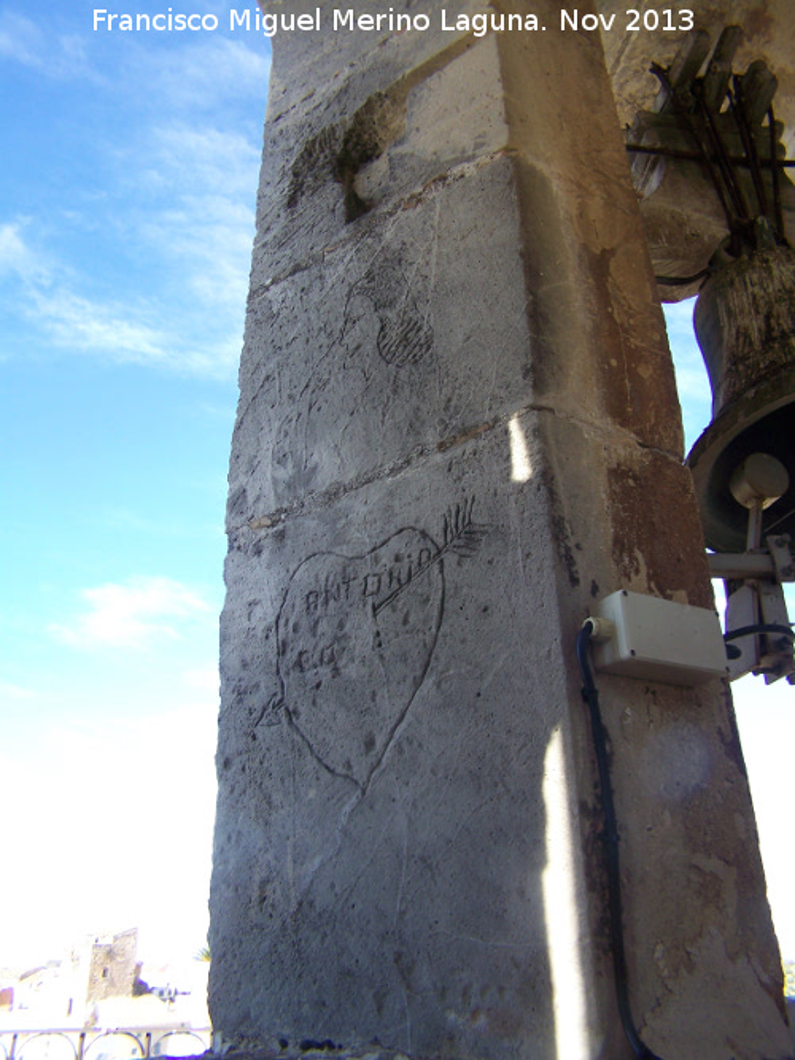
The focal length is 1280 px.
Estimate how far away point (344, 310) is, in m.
2.044
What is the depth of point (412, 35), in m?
2.198
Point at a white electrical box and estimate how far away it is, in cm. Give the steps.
Pixel: (659, 639)
Opposite edges: (598, 626), (725, 655)
Size in pixels = sqrt((725 - 598)**2 + (655 - 626)**2) = 130 px
Physical size ~ 16.0 cm
Depth = focal length * physical size / size in pixels = 1280 * 16.0 / 130 = 157.5 cm
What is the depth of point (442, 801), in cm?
158.4
